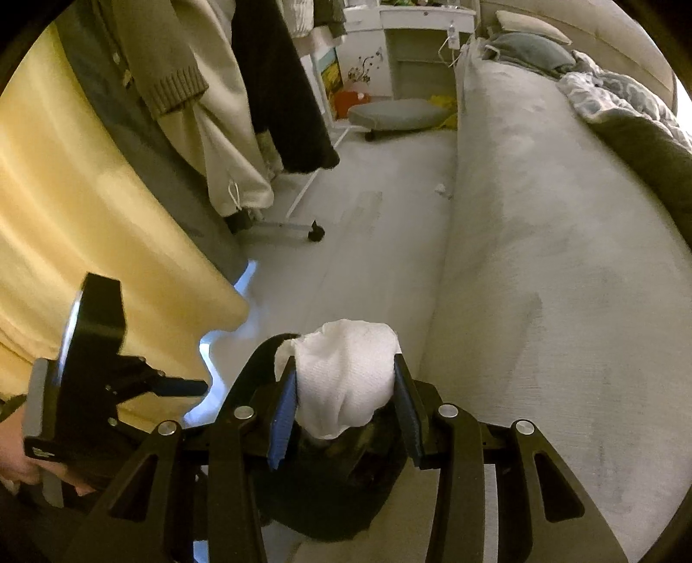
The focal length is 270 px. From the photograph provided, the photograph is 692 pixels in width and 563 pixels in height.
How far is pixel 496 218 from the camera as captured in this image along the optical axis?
0.723 feet

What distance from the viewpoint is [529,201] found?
0.635 ft

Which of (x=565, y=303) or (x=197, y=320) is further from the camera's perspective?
(x=197, y=320)

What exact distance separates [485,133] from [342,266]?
0.49 m

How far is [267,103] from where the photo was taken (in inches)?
15.11

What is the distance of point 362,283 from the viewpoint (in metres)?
0.68

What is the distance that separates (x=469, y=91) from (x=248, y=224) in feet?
2.84

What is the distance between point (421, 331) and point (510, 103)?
0.52m

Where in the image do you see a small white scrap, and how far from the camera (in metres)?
[440, 189], 0.823 metres

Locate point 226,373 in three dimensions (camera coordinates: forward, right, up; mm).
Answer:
(621, -311, -213)

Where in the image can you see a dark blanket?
(640, 143)

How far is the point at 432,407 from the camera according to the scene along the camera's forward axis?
0.08 metres

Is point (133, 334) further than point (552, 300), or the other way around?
point (133, 334)

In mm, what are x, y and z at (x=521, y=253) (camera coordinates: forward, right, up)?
(174, 138, 30)

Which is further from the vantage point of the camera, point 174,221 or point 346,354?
point 174,221

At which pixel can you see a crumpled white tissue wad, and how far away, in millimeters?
[346,372], 102 millimeters

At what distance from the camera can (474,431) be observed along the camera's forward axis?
6.3 cm

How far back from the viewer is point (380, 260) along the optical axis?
0.71 meters

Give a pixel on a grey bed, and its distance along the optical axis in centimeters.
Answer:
(562,242), 15.6 centimeters

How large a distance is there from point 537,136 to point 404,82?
1452mm

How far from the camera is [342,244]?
0.77m

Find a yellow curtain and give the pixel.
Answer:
(86, 216)
